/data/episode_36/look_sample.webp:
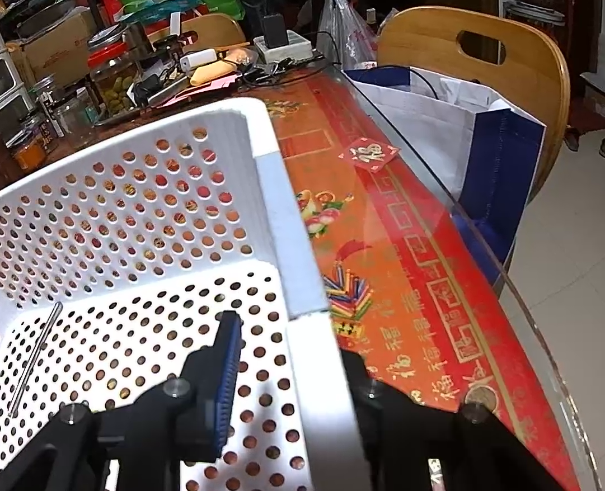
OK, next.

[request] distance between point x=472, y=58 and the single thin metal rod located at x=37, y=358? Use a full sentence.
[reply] The distance of point x=472, y=58 from the single thin metal rod located at x=37, y=358 is about 706mm.
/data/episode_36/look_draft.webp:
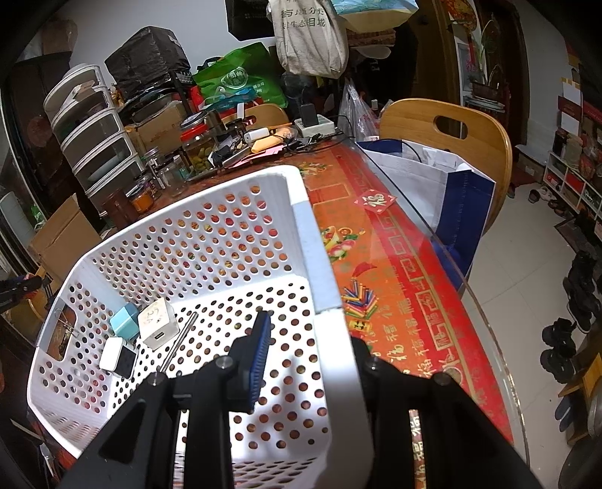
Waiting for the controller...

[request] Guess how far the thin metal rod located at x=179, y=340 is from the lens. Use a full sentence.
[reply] By my estimate, the thin metal rod located at x=179, y=340 is 218mm from the camera.
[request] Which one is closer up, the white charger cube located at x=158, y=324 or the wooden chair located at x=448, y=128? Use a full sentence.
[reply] Comparing the white charger cube located at x=158, y=324 with the wooden chair located at x=448, y=128, the nearer to the camera is the white charger cube.
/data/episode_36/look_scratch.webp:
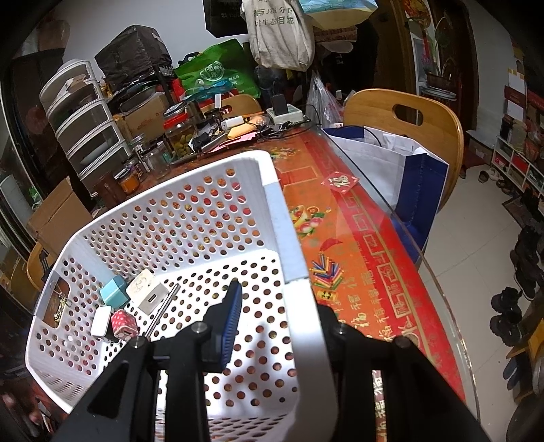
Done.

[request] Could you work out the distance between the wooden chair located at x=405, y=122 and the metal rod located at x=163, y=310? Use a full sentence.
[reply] The distance of the wooden chair located at x=405, y=122 from the metal rod located at x=163, y=310 is about 655mm.
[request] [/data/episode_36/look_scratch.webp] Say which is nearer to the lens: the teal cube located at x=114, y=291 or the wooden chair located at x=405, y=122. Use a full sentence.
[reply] The nearer to the camera, of the teal cube located at x=114, y=291 and the wooden chair located at x=405, y=122, is the teal cube.
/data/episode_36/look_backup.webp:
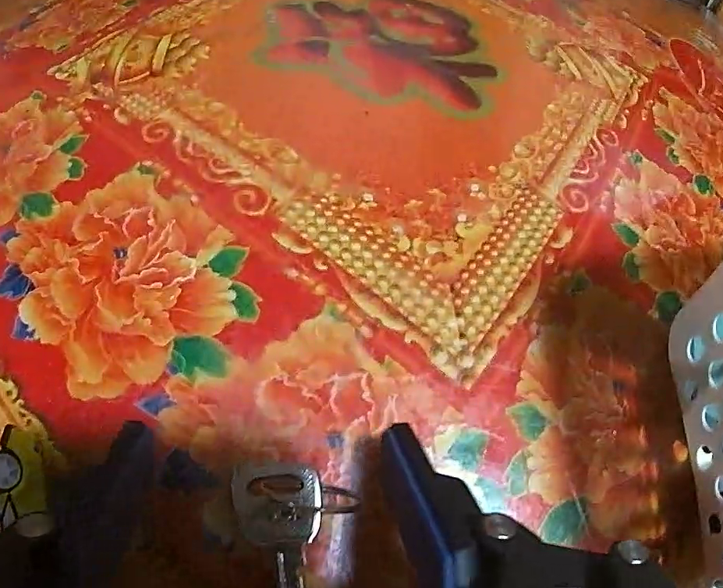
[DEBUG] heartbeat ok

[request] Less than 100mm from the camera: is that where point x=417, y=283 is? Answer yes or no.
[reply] no
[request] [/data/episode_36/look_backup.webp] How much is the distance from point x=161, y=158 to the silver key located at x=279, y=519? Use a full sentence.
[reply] Measured in 3D, the distance from point x=161, y=158 to the silver key located at x=279, y=519 is 148mm.
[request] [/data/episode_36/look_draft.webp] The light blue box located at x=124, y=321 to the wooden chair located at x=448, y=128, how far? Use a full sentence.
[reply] The distance separating the light blue box located at x=124, y=321 and the wooden chair located at x=448, y=128 is roughly 2323mm.
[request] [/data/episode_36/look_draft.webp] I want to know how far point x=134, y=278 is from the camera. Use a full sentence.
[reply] The distance from the camera to point x=134, y=278 comes out to 234mm.
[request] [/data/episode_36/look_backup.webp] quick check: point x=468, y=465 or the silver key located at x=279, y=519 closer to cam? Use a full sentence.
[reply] When point x=468, y=465 and the silver key located at x=279, y=519 are compared by distance to the camera, the closer is the silver key located at x=279, y=519.
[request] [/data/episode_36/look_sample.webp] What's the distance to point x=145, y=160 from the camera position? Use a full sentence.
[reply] The camera sees point x=145, y=160 at a depth of 188mm.
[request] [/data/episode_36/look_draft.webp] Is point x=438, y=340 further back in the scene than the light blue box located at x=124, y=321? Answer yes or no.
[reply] no
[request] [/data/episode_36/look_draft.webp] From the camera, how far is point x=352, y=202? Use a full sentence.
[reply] The camera sees point x=352, y=202 at a depth of 335mm.
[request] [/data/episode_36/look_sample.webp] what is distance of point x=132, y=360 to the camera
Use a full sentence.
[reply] By my estimate, point x=132, y=360 is 203mm from the camera.
